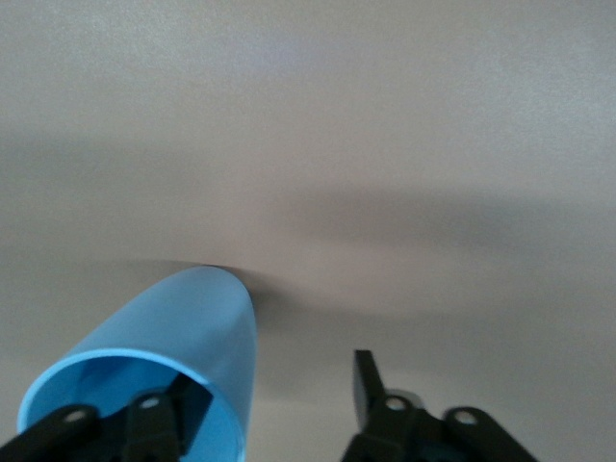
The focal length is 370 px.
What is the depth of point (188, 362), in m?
0.122
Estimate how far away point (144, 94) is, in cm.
19.3
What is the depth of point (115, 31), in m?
0.185
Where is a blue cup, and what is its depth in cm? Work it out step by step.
Location: (189, 326)
Edges: (71, 349), (253, 370)
Apparent span = sqrt((253 - 71)**2 + (370 - 349)**2) = 183 px
Actual span ~ 6.8 cm
Depth = focal length * actual span / apparent span = 370 * 6.8 / 183 = 13.7 cm
